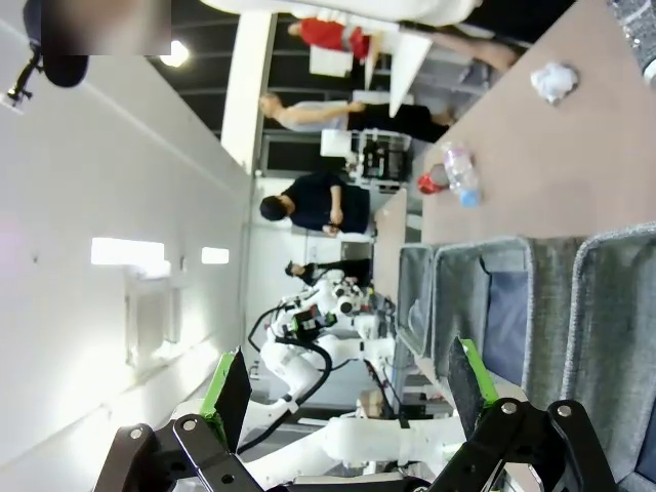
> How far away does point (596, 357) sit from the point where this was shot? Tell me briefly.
The distance from the camera to point (596, 357) is 22.8 centimeters.
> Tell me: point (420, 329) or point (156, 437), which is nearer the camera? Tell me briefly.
Between point (420, 329) and point (156, 437), the one closer to the camera is point (156, 437).
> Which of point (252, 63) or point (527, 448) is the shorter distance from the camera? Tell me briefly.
Of point (252, 63) and point (527, 448), the shallower in depth is point (527, 448).
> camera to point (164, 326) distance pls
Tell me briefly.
The camera is separated from point (164, 326) by 318.0 centimeters.
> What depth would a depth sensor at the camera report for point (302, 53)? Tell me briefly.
From where the picture was taken, point (302, 53) is about 606.9 centimeters away.
